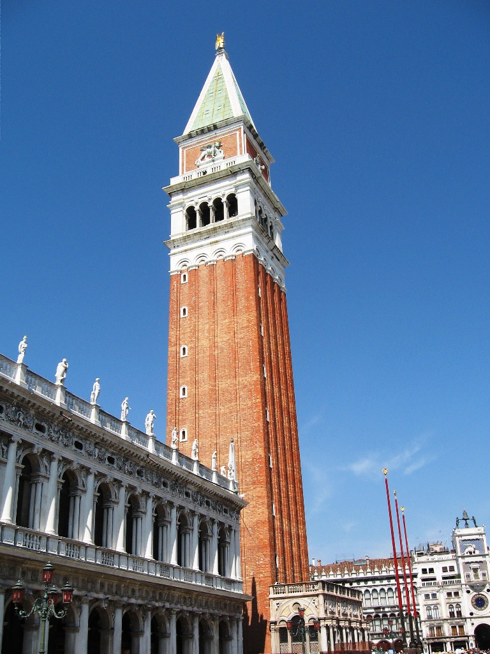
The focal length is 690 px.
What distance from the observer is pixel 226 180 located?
59.8 metres

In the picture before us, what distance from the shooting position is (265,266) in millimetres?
59344

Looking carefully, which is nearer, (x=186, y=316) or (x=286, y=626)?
(x=286, y=626)

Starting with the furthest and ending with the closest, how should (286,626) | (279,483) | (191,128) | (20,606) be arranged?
(191,128)
(279,483)
(286,626)
(20,606)

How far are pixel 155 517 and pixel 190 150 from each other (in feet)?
131

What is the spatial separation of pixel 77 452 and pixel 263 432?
77.5ft

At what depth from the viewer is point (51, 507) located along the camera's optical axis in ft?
82.9

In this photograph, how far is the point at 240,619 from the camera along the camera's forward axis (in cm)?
3997

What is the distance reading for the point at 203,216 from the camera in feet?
198

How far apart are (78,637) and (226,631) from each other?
15.3 meters

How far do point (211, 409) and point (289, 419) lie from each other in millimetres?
7979

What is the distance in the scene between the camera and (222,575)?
130 ft

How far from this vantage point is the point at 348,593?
4762 cm

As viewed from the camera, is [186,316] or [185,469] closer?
[185,469]

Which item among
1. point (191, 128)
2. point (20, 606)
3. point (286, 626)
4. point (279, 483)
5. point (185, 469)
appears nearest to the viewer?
point (20, 606)

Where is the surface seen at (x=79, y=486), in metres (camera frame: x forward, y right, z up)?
(27.33, -6.54, -6.31)

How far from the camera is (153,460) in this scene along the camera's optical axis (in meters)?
32.7

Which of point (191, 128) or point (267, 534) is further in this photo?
point (191, 128)

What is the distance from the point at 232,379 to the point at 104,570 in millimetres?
26490

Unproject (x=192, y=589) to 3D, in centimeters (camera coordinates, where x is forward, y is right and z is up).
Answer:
(3394, -258, -1287)

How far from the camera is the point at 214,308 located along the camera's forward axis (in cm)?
5606

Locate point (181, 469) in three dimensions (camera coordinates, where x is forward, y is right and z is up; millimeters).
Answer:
(35312, -3238, -7240)

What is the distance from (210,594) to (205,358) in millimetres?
21571
